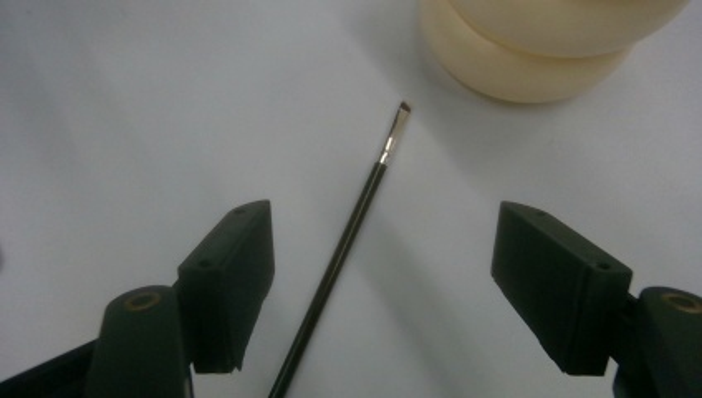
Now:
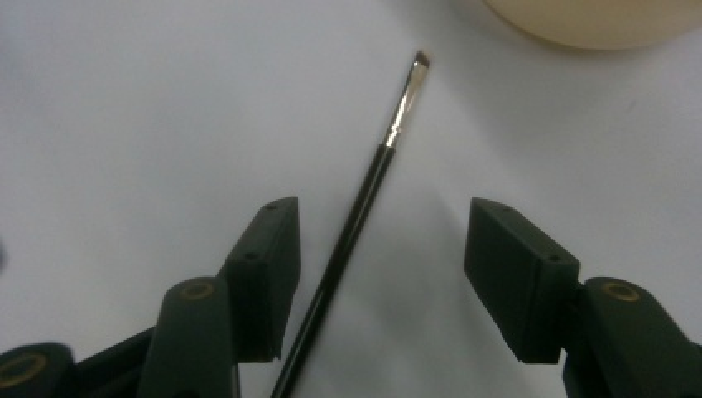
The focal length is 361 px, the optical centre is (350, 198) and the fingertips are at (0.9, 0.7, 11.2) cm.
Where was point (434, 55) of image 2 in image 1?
[413, 105]
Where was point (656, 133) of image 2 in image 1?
[569, 161]
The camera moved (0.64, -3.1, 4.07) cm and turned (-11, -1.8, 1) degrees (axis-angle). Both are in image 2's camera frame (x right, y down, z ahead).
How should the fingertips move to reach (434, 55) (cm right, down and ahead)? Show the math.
Same point in image 1: (413, 105)
Lens distortion: small
With the camera's turn undone = (413, 105) rotated by (11, 1.8, -1) degrees = (427, 24)
Disparity in y = 24 - 55 = -31 px
Pixels from centre = 24 - 198 = -174 px
Depth = (focal length × move down - pixels from centre × move ahead) / disparity = (361 × (-3.1) - (-174) × 4.07) / (-31) = (-1119.1 - (-708.18)) / (-31) = -410.92 / (-31) = 13.3 cm
Right of the camera = (x - centre x) × depth / focal length = (434 - 350) × 13.3 / 361 = 3.1 cm
Down from the camera = (y - centre y) × depth / focal length = (55 - 198) × 13.3 / 361 = -5.3 cm
Offset = (right, down, depth) - fingertips = (3.1, -5.3, 13.3) - (0.9, 0.7, 11.2) = (2.2, -6.0, 2.1) cm
Would the fingertips close on that exact spot? no
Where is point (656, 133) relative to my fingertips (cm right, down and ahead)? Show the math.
Same point in image 1: (569, 161)
Lens distortion: small
With the camera's turn undone = (569, 161) rotated by (11, 1.8, -1) degrees = (593, 83)
Disparity in x = 593 - 656 = -63 px
Pixels from centre = 593 - 350 = 243 px
Depth = (focal length × move right - pixels from centre × move ahead) / disparity = (361 × 0.64 - 243 × 4.07) / (-63) = (231.04 - 989.01) / (-63) = -757.97 / (-63) = 12.0 cm
Right of the camera = (x - centre x) × depth / focal length = (656 - 350) × 12.0 / 361 = 10.2 cm
Down from the camera = (y - centre y) × depth / focal length = (133 - 198) × 12.0 / 361 = -2.2 cm
Offset = (right, down, depth) - fingertips = (10.2, -2.2, 12.0) - (0.9, 0.7, 11.2) = (9.3, -2.9, 0.8) cm
Would the fingertips close on that exact spot? no
